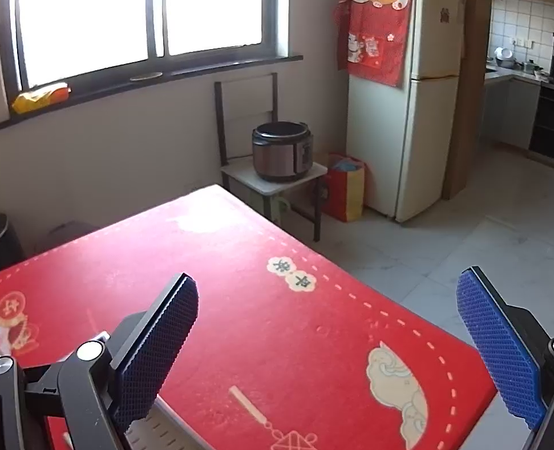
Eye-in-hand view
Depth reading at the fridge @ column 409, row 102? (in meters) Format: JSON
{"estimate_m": 1.59}
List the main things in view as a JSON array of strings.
["table with red cover", "chair", "cooker", "fridge", "red cloth", "window", "yellow and red packet", "red and yellow bag or box", "gripper fingers"]
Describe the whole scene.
A table with a red patterned cover fills the front of a room with pale walls and a bright window. Behind it are a chair holding a cooker and a light-coloured fridge, with part of a kitchen visible at the right. Two dark gripper fingers with blue textured pads reach in from the bottom of the view.
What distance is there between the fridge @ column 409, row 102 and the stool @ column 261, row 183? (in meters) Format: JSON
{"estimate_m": 0.84}
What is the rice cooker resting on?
The seat of a chair
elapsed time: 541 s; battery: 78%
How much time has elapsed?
The elapsed time is 541 seconds.
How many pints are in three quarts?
Six pints
